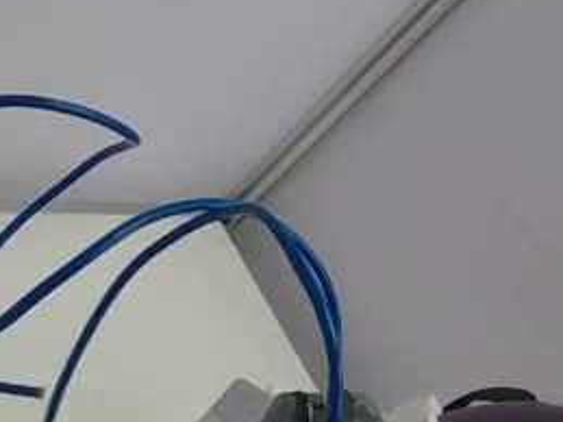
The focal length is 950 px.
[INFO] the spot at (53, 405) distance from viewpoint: 28.6in
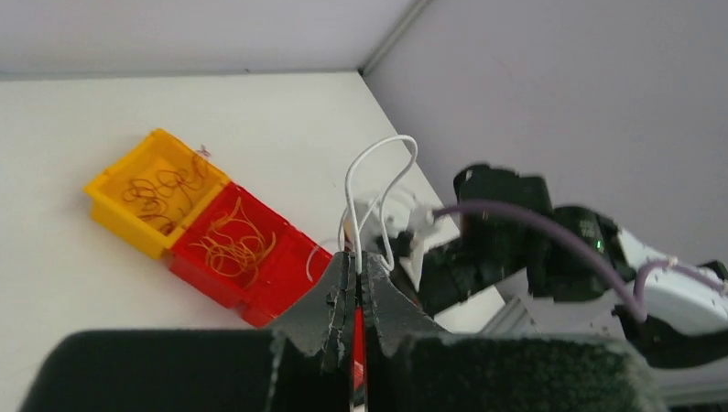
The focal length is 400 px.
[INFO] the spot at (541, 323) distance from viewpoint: 38.5in
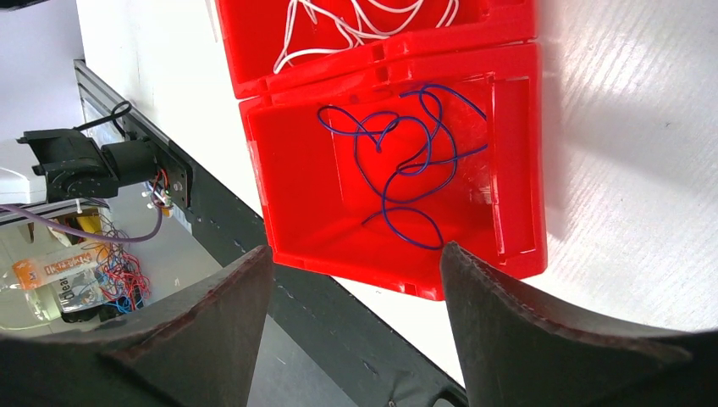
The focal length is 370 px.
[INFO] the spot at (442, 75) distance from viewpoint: 6.5in
